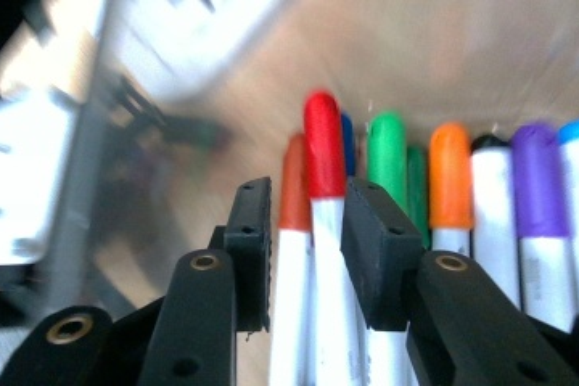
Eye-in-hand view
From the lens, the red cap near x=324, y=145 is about 16 cm away.
